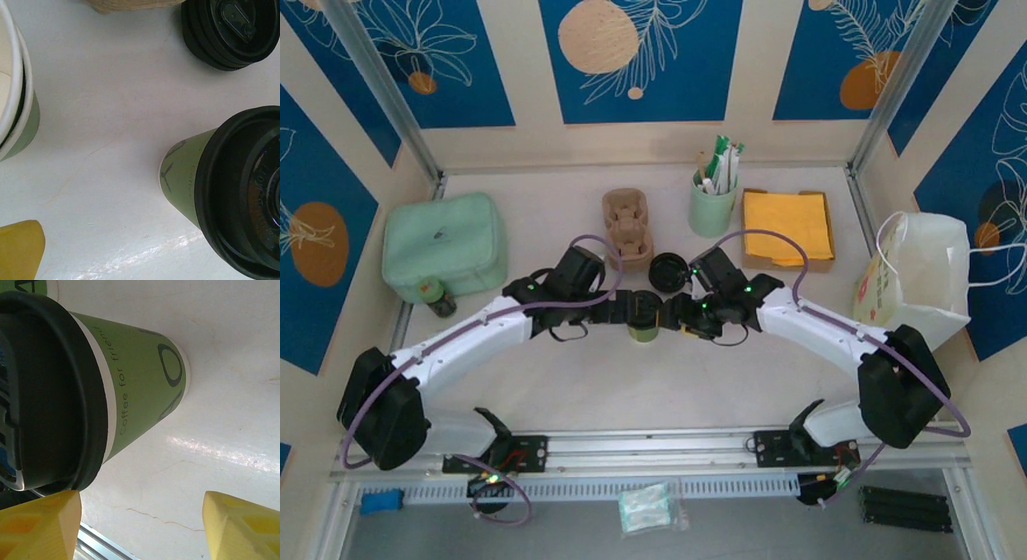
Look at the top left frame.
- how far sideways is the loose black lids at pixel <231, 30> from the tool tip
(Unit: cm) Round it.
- Right: 6 cm
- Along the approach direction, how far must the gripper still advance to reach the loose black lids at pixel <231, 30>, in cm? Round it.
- About 17 cm
